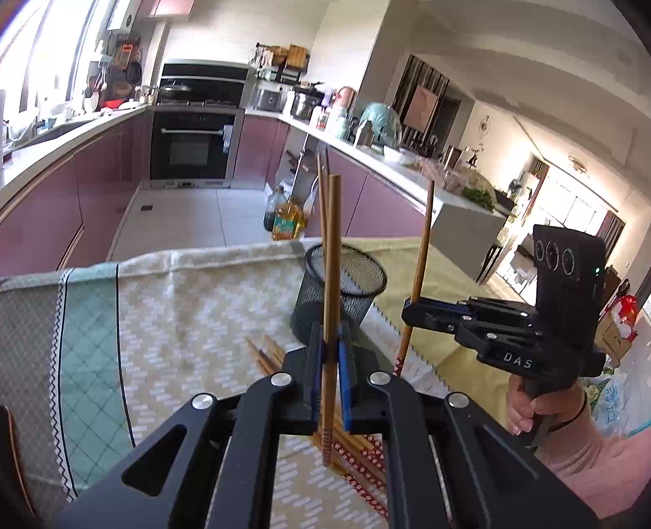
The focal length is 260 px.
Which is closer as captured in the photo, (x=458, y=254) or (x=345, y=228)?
(x=458, y=254)

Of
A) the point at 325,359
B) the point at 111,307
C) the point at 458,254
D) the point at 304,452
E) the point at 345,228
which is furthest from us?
the point at 345,228

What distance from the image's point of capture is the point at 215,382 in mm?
211

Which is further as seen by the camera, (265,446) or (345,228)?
(345,228)

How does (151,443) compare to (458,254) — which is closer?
(151,443)

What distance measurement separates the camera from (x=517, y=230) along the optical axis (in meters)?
4.66

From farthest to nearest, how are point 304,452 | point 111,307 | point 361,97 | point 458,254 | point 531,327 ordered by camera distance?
point 361,97
point 458,254
point 111,307
point 304,452
point 531,327

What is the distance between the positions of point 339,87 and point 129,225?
192.7cm

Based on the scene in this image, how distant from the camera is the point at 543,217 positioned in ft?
14.97

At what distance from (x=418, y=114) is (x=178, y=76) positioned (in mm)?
3244

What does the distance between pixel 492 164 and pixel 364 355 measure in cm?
597.3

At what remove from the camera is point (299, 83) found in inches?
90.11

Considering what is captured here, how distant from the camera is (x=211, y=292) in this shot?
0.983 feet

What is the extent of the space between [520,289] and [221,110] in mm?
4959

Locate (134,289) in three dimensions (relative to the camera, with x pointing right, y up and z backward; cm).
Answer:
(-23.6, -3.1, -24.8)

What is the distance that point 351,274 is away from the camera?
28.9 centimetres

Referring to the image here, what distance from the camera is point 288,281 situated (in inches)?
14.22

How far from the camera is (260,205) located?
2.19m

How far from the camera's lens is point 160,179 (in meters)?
1.89

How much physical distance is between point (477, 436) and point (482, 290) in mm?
552

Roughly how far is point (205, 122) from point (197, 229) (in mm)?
991

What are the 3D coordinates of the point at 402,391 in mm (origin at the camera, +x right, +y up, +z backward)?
(24, -40, -71)

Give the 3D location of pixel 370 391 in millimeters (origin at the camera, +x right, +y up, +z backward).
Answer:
(15, -42, -76)
